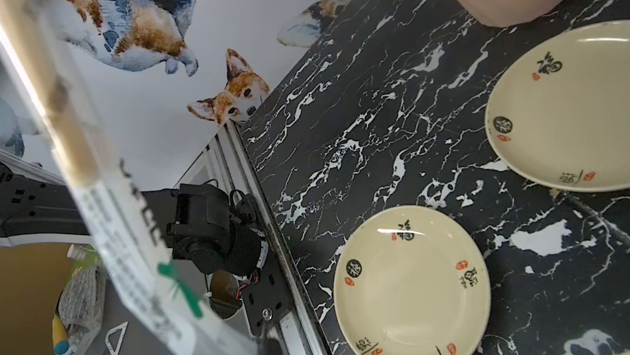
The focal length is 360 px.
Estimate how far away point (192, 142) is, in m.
0.761
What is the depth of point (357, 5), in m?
0.609
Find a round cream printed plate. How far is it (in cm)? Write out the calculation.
Position in the image: (412, 275)
Edges: (333, 294), (490, 294)
Span in the image = 490 - 333 = 157 px
True span: about 14.8 cm
Distance from the camera = focal length * true span / span in the image = 360 * 14.8 / 157 = 33.9 cm
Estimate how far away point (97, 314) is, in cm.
73.5
